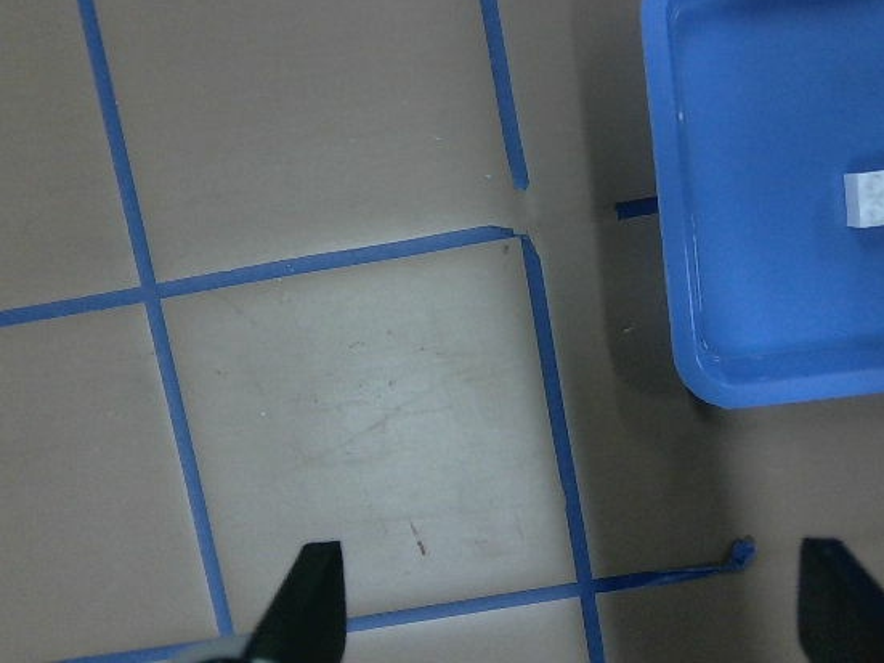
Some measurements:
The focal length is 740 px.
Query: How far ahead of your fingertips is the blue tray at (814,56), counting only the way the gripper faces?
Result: 306 mm along the approach axis.
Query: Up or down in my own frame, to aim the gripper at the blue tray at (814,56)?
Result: Move up.
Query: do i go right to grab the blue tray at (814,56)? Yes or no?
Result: Yes.
